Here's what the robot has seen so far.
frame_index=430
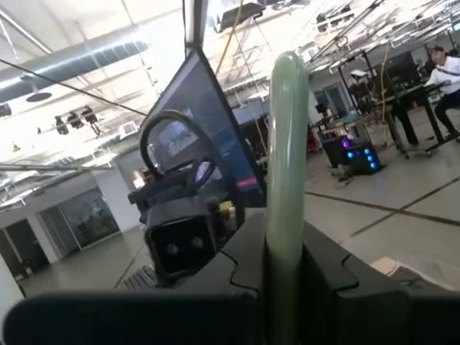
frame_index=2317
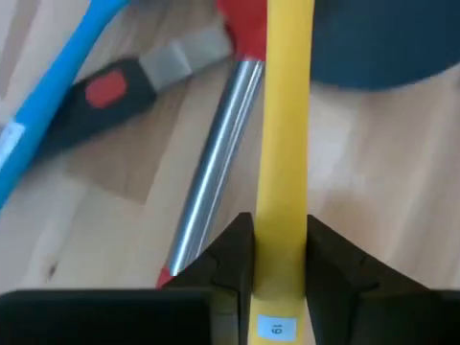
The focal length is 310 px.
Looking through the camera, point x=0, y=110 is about 0.6 feet away.
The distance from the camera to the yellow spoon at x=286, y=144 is 0.3 feet.
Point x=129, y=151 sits 0.5 feet from the camera.
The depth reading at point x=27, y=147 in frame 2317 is 0.4 feet.
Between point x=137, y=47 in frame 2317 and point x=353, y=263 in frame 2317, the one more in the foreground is point x=353, y=263 in frame 2317.
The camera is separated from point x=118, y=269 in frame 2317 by 0.5 feet.
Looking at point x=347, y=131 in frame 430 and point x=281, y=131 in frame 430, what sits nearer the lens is point x=281, y=131 in frame 430.
